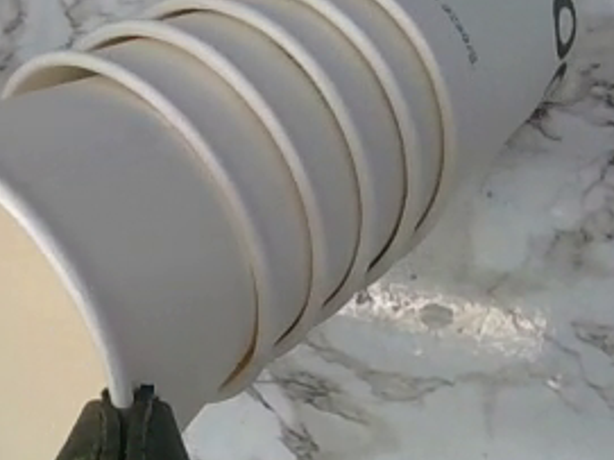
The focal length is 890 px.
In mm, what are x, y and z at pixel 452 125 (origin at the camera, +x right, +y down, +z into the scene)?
(33, -24, 218)

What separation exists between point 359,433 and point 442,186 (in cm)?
18.2

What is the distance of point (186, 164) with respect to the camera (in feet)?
0.514

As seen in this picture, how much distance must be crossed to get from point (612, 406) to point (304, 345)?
121 millimetres

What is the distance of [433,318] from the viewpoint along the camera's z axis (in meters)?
0.356

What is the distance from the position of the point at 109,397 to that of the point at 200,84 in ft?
0.207

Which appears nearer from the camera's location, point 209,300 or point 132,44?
point 209,300

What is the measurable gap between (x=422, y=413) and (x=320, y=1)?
0.685ft

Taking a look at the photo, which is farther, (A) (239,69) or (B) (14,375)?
(B) (14,375)

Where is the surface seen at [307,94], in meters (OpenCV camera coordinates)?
(-0.001, -0.027, 0.180)

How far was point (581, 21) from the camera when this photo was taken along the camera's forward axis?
1.048 ft

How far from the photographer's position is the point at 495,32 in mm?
250

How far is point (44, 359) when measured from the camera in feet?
0.637

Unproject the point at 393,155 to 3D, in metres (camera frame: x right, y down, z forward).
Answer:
(0.018, -0.016, 0.198)

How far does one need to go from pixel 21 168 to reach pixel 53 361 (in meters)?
0.070

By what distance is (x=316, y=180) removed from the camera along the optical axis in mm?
173

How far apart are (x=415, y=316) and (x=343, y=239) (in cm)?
18.1

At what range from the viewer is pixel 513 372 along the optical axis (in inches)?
13.59

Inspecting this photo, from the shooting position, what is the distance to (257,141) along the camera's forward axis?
167 mm

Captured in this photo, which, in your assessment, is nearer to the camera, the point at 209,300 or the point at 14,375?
the point at 209,300

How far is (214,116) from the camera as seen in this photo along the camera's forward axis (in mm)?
164
